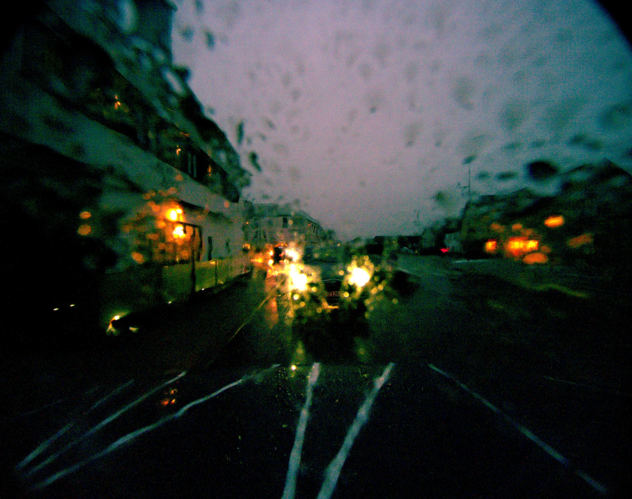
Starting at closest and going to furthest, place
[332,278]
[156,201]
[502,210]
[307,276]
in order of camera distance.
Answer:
[332,278]
[307,276]
[156,201]
[502,210]

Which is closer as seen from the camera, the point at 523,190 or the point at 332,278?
the point at 332,278

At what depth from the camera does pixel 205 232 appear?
445 inches

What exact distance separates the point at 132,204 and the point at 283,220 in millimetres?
47968

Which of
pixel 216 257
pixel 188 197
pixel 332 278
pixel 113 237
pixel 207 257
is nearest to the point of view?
pixel 332 278

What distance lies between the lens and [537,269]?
12539 mm

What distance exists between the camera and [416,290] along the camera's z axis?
8020mm

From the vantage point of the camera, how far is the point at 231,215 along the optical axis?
15162 mm

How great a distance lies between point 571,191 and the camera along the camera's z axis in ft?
92.2

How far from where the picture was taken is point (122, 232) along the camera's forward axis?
20.6 ft

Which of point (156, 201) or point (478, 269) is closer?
point (156, 201)

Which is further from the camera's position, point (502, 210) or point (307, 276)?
point (502, 210)

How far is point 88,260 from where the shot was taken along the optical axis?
18.3ft

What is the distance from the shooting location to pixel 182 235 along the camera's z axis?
31.0ft

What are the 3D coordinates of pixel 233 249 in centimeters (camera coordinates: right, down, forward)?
(-588, -20, 1551)

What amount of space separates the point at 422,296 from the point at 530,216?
34.7 metres

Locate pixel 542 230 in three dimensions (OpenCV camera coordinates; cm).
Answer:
(2914, -277, 2876)

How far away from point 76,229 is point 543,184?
170ft

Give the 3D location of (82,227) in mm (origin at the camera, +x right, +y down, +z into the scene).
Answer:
(-5911, -608, 5582)

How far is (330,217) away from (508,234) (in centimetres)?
4042

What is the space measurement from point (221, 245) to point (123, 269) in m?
7.08

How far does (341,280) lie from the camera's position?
4799 millimetres

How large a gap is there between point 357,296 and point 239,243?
550 inches
